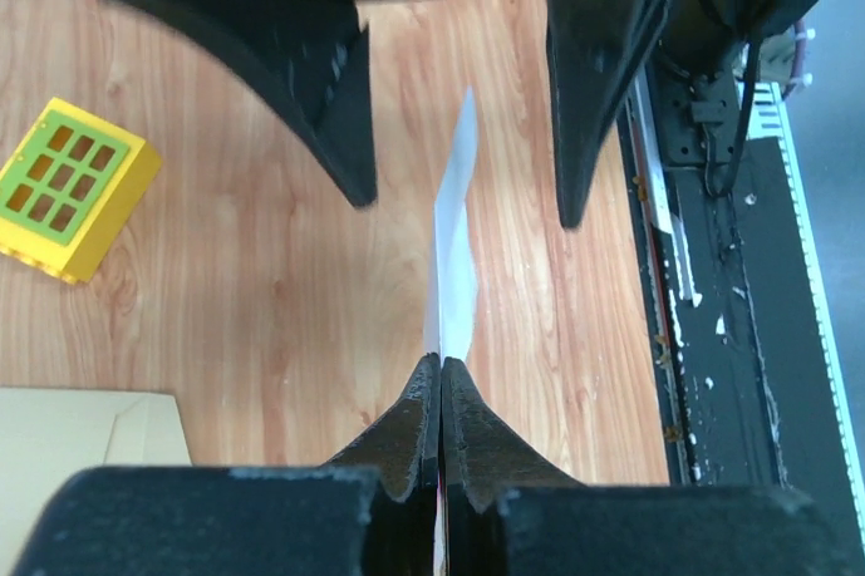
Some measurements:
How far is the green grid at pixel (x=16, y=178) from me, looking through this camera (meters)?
~0.326 meters

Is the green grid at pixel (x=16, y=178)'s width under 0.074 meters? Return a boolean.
true

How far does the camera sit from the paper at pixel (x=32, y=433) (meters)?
~0.330 meters

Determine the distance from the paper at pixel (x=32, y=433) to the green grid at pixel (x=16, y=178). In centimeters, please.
~15.6 centimeters

